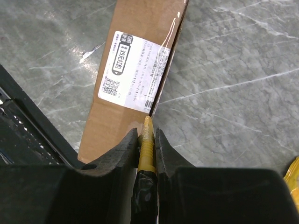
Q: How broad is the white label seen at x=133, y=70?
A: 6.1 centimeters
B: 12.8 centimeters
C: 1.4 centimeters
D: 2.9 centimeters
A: A
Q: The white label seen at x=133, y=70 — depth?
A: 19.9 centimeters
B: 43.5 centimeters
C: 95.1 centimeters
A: A
